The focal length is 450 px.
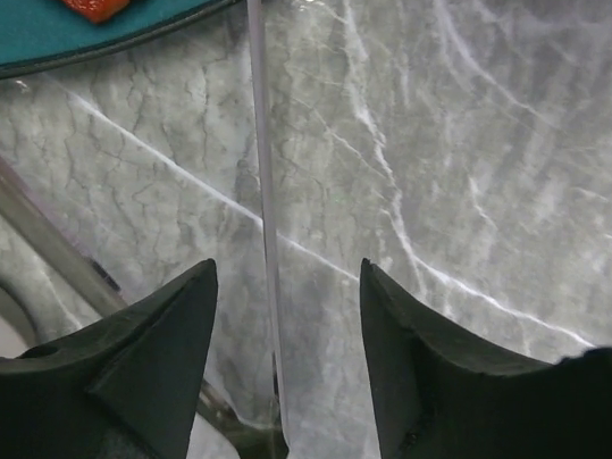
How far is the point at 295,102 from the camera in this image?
0.167m

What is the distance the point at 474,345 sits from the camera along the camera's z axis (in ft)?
0.267

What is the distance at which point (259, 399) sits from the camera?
216 mm

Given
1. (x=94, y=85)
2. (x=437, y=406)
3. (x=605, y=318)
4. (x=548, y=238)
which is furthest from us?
(x=605, y=318)

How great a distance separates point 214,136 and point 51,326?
10.8 cm

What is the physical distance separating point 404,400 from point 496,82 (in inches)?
5.52

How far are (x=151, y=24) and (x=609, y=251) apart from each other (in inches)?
8.51

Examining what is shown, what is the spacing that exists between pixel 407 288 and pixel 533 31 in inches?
4.54

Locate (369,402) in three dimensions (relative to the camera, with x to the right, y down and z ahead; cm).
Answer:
(3.2, 8.6, 22.5)

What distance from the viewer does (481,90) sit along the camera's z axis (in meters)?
0.174

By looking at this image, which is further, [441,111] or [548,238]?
[548,238]

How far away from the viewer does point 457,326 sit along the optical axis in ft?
0.307

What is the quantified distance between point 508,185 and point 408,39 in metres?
0.076

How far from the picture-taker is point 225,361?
20.6 cm

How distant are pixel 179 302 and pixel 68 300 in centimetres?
10.5

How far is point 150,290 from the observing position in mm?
189

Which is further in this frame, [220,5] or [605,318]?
[605,318]

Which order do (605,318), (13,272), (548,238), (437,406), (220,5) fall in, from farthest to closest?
(605,318) → (548,238) → (13,272) → (220,5) → (437,406)

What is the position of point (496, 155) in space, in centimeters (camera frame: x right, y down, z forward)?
(7.9, -3.1, 18.5)

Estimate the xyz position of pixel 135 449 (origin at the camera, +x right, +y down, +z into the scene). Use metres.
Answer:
(-0.031, 0.040, 0.082)

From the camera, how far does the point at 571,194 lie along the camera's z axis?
0.195 m

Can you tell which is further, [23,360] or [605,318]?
[605,318]

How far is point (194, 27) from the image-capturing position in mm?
154
